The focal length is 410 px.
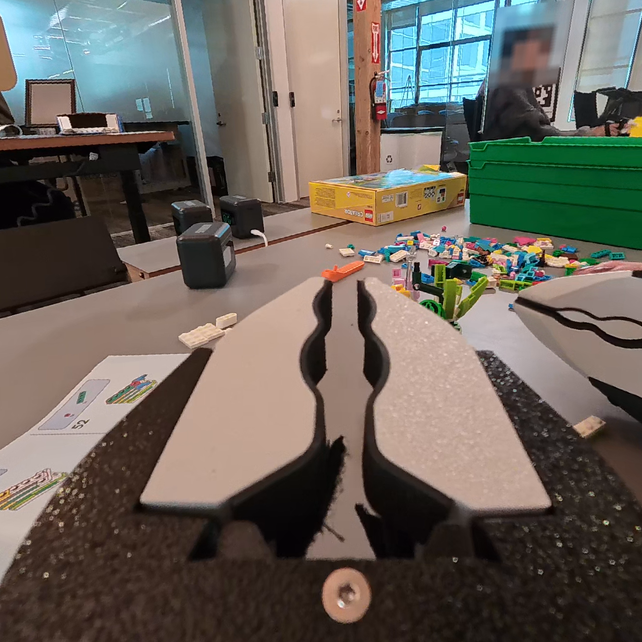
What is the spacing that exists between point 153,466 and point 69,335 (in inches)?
14.45

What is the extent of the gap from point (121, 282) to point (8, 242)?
0.128 metres

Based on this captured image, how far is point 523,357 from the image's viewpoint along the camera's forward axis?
30.2 cm

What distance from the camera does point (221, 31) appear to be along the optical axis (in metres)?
4.270

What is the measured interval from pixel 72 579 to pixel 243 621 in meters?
0.025

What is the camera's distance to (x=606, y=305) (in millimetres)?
203

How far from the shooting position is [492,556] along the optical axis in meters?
0.058

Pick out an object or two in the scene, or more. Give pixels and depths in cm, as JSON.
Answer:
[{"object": "worktop", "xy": [14, 351], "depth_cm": 35.7}]

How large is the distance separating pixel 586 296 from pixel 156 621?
23.0 cm

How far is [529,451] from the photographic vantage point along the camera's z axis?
70 mm

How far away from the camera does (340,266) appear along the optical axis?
1.714 feet

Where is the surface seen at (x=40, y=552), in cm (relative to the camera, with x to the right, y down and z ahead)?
(-3.9, 3.2, 6.0)

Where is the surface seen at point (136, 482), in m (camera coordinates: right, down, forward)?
(-0.029, 0.026, 0.068)

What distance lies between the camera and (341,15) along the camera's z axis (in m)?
4.819

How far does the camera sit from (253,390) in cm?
8.5
